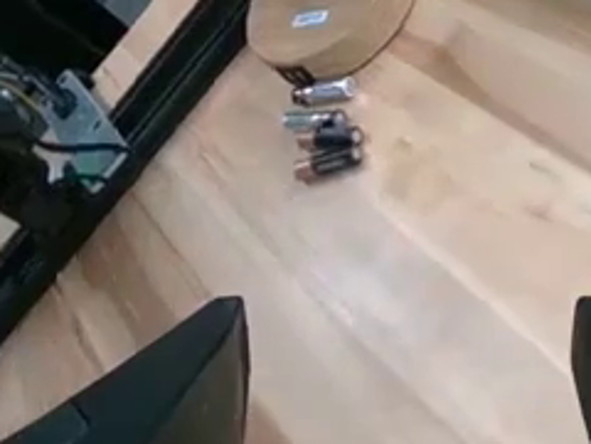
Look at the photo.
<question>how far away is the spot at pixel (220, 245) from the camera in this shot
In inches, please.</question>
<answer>23.0 in.</answer>
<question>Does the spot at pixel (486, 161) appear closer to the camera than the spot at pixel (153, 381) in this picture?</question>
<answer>No.</answer>
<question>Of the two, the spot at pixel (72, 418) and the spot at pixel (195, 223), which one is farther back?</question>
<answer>The spot at pixel (195, 223).</answer>
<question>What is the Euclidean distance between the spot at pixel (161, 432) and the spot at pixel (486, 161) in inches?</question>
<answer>16.3 in.</answer>
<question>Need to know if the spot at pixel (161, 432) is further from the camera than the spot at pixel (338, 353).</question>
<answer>No.</answer>
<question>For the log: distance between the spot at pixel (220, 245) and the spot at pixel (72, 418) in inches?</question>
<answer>20.2 in.</answer>
